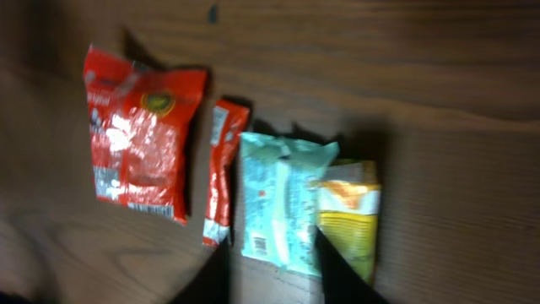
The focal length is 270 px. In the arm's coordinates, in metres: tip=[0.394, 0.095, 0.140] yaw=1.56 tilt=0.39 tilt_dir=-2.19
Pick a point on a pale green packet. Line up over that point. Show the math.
Pale green packet: pixel (285, 163)
Spot straight below the gripper: (319, 165)
Error right in the image ~ -0.027 m
Error up in the image ~ -0.001 m
Image right, in the arm's axes = (cos(yaw), sin(yaw)) = (cos(1.56), sin(1.56)) = (0.011, 1.000)
Image up, in the arm's axes = (-sin(yaw), cos(yaw)) = (-1.000, 0.011)
Move = error right * image right + error up * image up = -0.027 * (0.011, 1.000) + (-0.001) * (-1.000, 0.011) = (0.001, -0.027) m
Goal = tip + move = (0.394, 0.095) + (0.001, -0.027) = (0.395, 0.068) m
Length of the move = sqrt(0.001**2 + (-0.027)**2) = 0.027 m
Lined up to begin with (within 0.02 m)? 0.027 >= 0.02, so no
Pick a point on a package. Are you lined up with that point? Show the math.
Package: pixel (143, 100)
Spot straight below the gripper: (319, 165)
Error right in the image ~ -0.152 m
Error up in the image ~ 0.046 m
Image right, in the arm's axes = (cos(yaw), sin(yaw)) = (cos(1.56), sin(1.56)) = (0.011, 1.000)
Image up, in the arm's axes = (-sin(yaw), cos(yaw)) = (-1.000, 0.011)
Move = error right * image right + error up * image up = -0.152 * (0.011, 1.000) + 0.046 * (-1.000, 0.011) = (-0.048, -0.151) m
Goal = tip + move = (0.394, 0.095) + (-0.048, -0.151) = (0.346, -0.056) m
Length of the move = sqrt((-0.048)**2 + (-0.151)**2) = 0.158 m
Lined up (within 0.02 m)? 0.158 >= 0.02, so no
